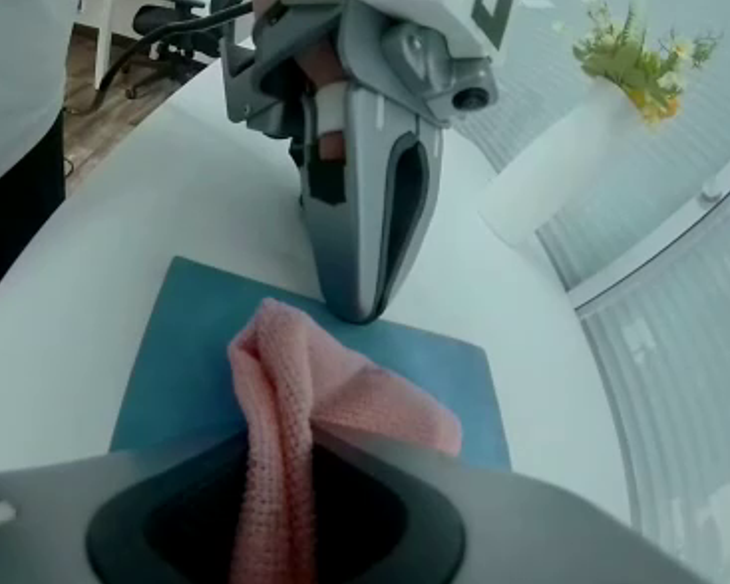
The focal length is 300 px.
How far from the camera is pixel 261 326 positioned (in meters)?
0.11

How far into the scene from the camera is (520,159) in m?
0.38

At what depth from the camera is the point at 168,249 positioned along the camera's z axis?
0.395 ft

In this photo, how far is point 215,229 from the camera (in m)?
0.14

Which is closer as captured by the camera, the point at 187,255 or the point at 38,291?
the point at 38,291

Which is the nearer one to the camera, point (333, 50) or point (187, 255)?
point (333, 50)

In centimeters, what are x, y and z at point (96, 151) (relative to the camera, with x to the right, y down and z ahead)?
(-109.6, -59.4, 84.9)

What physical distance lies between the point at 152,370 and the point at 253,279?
6.7cm

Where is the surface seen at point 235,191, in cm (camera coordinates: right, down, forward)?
(-7.8, -6.2, 16.6)

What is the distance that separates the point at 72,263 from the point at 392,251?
5.94 inches

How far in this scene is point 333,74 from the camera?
99 mm

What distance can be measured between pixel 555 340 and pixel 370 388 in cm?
31.0

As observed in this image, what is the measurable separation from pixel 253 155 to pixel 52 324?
0.17 m

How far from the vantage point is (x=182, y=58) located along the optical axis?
124.7 centimetres

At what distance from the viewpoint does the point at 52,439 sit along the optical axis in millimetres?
59

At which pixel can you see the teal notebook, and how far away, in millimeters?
[178, 360], 96 millimeters

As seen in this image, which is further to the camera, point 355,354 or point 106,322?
point 355,354

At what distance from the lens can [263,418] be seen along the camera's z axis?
90mm
